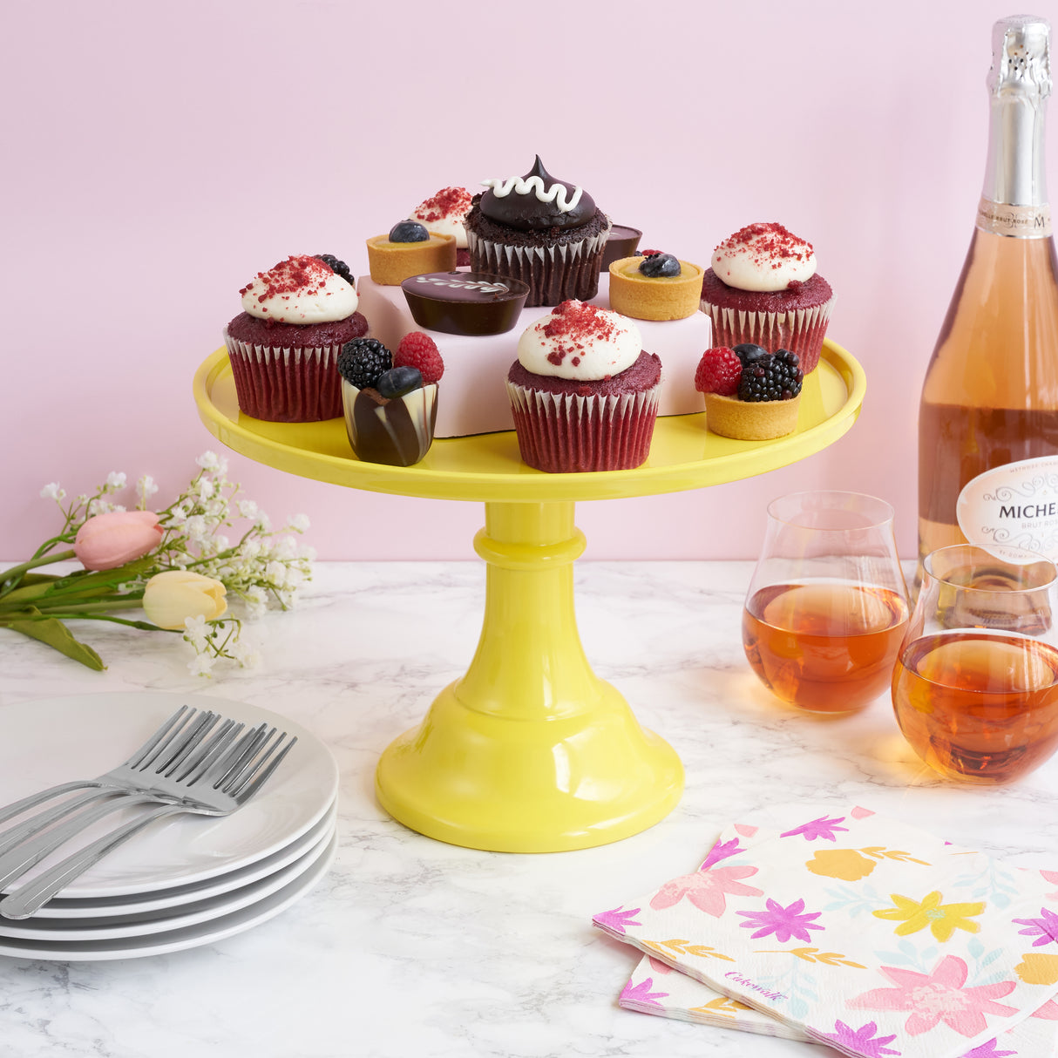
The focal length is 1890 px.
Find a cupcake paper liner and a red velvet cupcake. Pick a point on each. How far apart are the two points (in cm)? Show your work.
Cupcake paper liner: pixel (583, 429), depth ≈ 75.2 cm
Red velvet cupcake: pixel (583, 391), depth ≈ 74.9 cm
Difference in the image plane ≈ 1.5 cm
Depth difference = 75.2 − 74.9 = 0.3 cm
Total distance = √(difference in the image plane² + depth difference²) = √(1.5² + 0.3²) = 1.5 cm
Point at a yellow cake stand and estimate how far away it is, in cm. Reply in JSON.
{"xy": [528, 648], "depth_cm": 85.7}
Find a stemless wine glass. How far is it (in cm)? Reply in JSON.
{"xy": [826, 602], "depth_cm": 93.6}
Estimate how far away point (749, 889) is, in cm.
78.7
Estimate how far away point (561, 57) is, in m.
1.057
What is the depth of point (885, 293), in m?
1.104
